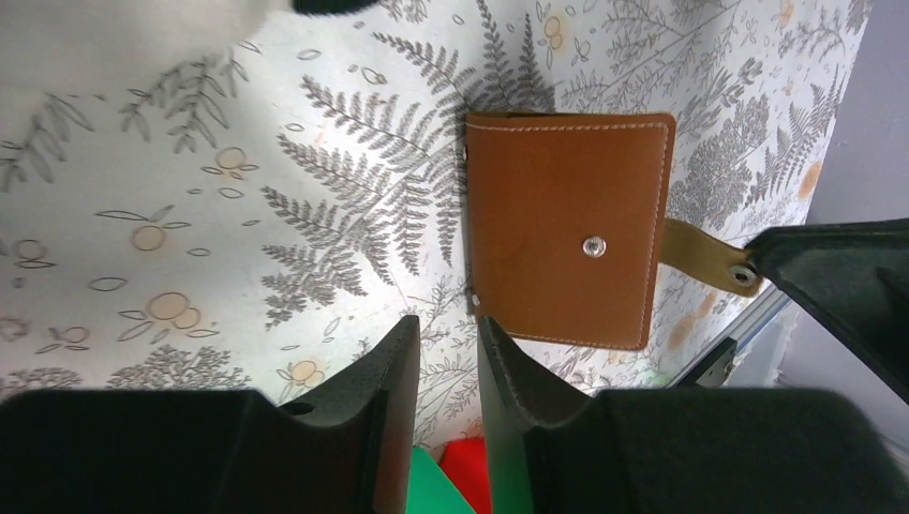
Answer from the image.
the strap at pixel [711, 261] depth value (inches)	6.8
